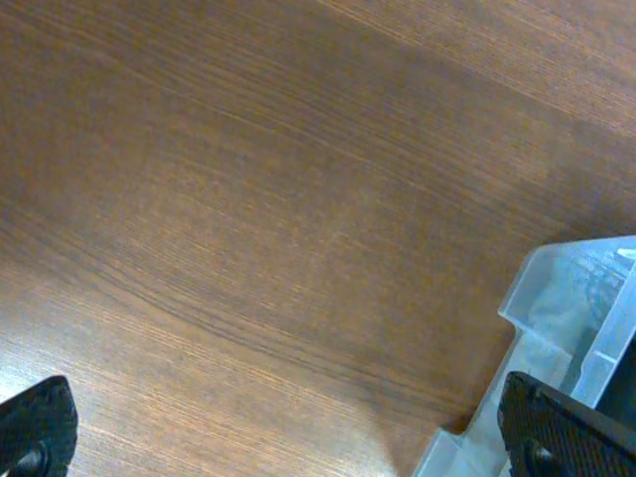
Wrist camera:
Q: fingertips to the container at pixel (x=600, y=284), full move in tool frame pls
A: 0.186 m right / 0.064 m down / 0.152 m forward
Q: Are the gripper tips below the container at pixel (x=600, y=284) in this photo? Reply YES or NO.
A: YES
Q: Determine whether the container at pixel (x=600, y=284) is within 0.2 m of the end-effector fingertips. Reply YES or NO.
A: NO
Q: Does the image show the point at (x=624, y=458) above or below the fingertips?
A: below
